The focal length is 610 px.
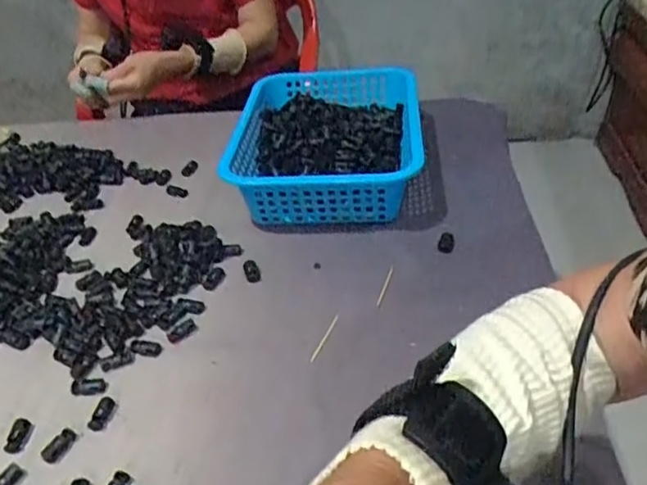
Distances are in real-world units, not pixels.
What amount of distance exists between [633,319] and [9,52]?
1.867m

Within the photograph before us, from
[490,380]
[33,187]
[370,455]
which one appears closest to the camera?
[370,455]

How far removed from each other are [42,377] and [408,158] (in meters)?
0.406

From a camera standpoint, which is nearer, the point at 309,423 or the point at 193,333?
the point at 309,423

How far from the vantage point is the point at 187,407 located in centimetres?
50.3

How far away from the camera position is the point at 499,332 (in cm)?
27.9

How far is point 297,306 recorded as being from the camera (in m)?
0.589

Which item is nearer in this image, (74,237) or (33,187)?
(74,237)

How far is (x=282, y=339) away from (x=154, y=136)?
1.562 feet

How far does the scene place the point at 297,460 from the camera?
0.464m

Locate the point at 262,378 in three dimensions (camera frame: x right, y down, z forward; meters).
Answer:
(-0.053, 0.118, 0.525)

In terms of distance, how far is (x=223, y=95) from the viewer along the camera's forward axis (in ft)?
3.545

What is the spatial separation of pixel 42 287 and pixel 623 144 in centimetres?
196.5

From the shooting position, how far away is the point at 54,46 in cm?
166.2

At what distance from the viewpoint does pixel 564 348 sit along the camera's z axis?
0.905 ft

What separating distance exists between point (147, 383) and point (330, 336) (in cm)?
16.5

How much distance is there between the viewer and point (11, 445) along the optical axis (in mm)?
476

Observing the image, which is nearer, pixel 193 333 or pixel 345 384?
pixel 345 384

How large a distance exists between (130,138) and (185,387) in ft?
1.747

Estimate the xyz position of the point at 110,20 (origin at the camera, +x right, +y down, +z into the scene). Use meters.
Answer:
(-0.392, -0.410, 1.120)

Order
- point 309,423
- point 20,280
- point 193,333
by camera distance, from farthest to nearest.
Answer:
point 20,280
point 193,333
point 309,423

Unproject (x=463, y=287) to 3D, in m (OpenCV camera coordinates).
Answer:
(0.149, 0.047, 0.644)

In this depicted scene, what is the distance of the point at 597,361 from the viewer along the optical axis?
28.0cm
